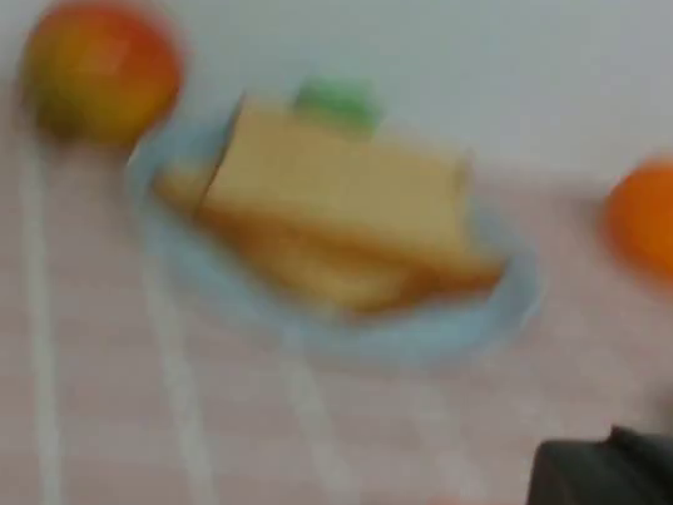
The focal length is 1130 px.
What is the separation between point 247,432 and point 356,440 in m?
0.04

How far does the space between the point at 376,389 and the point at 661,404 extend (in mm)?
151

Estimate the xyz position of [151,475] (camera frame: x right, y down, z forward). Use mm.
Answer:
(-57, 70, 349)

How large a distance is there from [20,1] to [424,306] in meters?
0.24

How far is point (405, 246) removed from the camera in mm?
477

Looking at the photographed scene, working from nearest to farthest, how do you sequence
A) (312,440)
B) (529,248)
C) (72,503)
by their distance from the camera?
(72,503) → (312,440) → (529,248)

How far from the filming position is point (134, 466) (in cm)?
34.9

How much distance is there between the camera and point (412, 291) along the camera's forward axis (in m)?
0.47

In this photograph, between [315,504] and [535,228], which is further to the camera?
[535,228]

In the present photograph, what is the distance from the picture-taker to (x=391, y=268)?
0.47m

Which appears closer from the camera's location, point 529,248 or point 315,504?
point 315,504

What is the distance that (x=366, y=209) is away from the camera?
49.5cm

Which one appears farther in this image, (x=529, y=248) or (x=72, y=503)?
(x=529, y=248)

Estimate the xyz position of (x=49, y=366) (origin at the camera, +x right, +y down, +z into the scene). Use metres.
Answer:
(-0.097, 0.039, 0.377)

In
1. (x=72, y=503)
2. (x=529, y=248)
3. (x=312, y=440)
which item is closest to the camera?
(x=72, y=503)

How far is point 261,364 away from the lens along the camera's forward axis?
43.0cm

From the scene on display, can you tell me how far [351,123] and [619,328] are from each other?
6.60 inches

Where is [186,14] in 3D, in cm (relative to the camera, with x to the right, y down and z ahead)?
(-7.4, -11.8, 55.2)

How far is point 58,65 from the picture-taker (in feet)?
1.56

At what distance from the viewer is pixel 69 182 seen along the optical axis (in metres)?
0.50

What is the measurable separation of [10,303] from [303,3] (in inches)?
9.57

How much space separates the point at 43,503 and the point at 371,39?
0.34 m

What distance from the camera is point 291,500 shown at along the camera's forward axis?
367 millimetres
